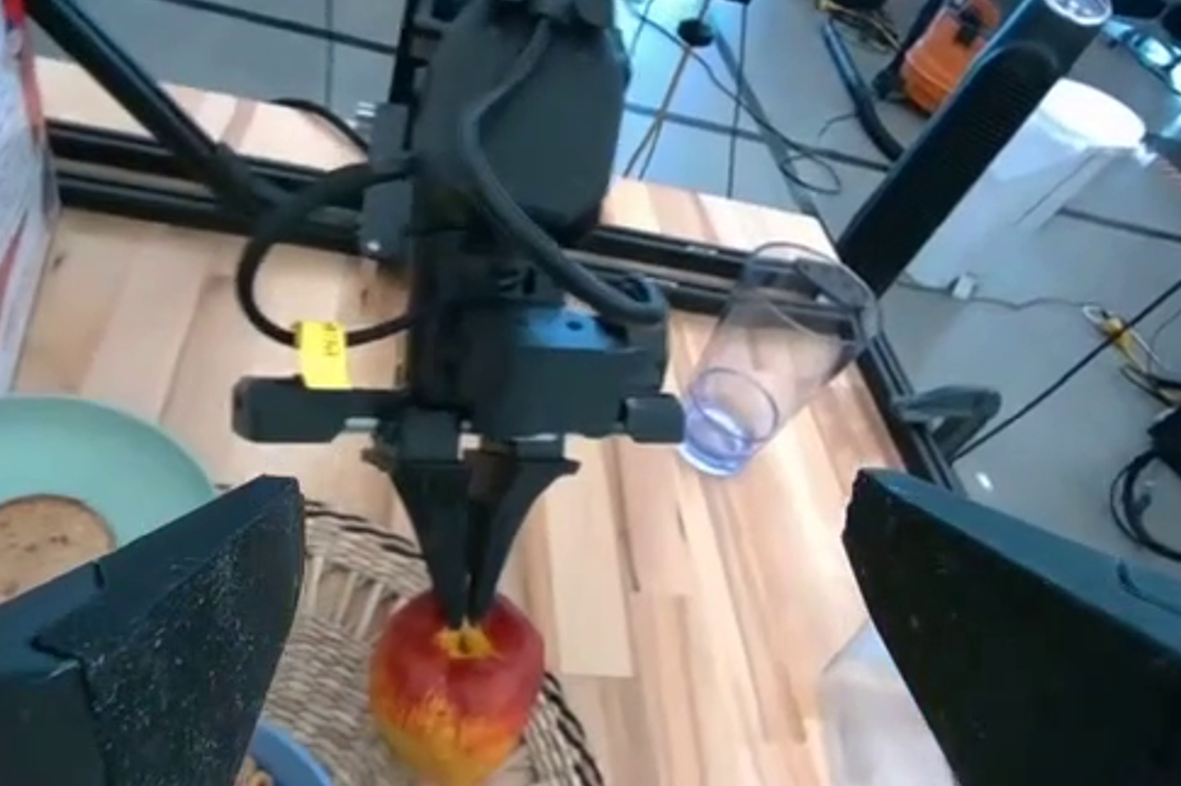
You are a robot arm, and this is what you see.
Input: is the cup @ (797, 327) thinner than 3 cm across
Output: no
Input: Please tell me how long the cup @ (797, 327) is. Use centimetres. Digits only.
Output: 15.6
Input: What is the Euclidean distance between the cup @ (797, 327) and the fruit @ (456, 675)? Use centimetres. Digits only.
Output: 27.1
